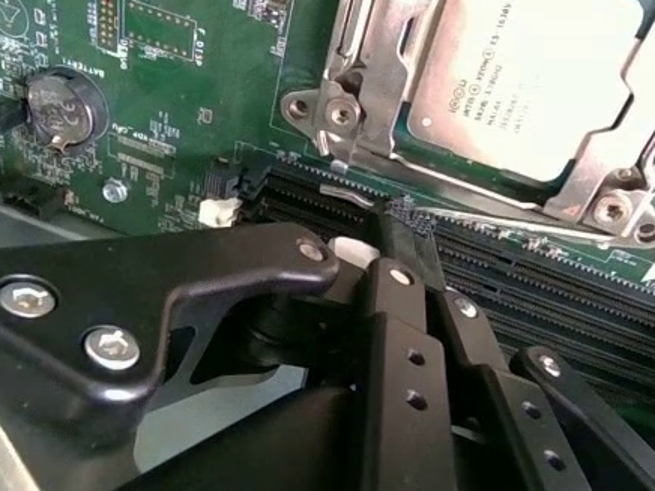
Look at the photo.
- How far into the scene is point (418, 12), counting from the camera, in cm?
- ~12.8 cm
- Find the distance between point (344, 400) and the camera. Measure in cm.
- ~8.8 cm
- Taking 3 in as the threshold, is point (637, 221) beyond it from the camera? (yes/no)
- Yes
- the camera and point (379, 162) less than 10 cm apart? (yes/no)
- No
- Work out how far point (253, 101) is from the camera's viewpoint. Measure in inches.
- ~6.3 in
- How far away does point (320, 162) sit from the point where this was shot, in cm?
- ~16.2 cm
